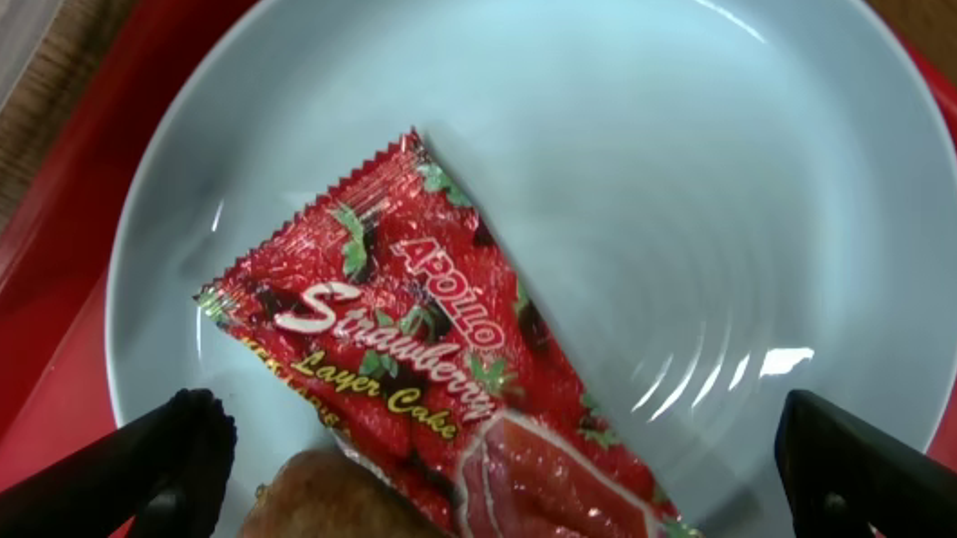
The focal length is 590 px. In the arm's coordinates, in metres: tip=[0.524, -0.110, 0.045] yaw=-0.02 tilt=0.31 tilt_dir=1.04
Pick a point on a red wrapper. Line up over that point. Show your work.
Red wrapper: at (378, 304)
Going straight down, the gripper lands at: (478, 344)
Offset right in the picture ≈ -0.021 m
Offset up in the picture ≈ 0.010 m
Picture right, in the arm's axes = (cos(yaw), sin(yaw)) = (cos(-0.02), sin(-0.02)) = (1.000, -0.020)
Picture up, in the arm's axes = (-sin(yaw), cos(yaw)) = (0.020, 1.000)
Move = offset right × picture right + offset up × picture up = -0.021 × (1.000, -0.020) + 0.010 × (0.020, 1.000) = (-0.021, 0.010) m
New position = tip + move = (0.524, -0.110) + (-0.021, 0.010) = (0.503, -0.100) m
Length of the move = √((-0.021)² + 0.010²) = 0.023 m
Lined up to begin with (within 0.02 m)? 0.023 ≥ 0.02, so no
